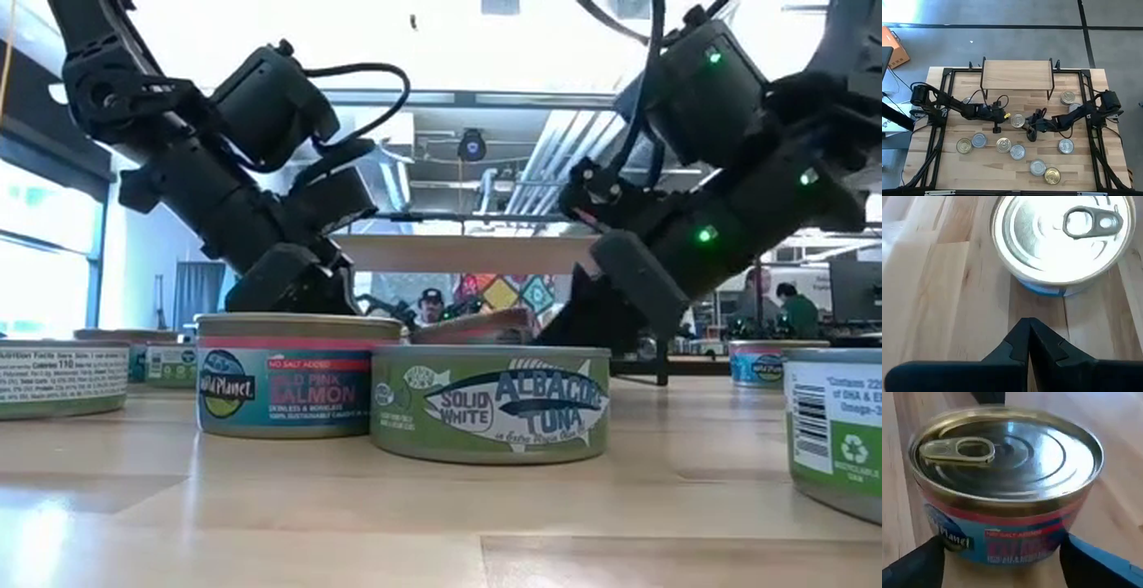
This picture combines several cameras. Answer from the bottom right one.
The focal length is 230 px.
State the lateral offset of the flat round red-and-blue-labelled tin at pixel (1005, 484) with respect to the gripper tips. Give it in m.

0.002 metres left

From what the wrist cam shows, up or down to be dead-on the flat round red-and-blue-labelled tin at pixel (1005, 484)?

up

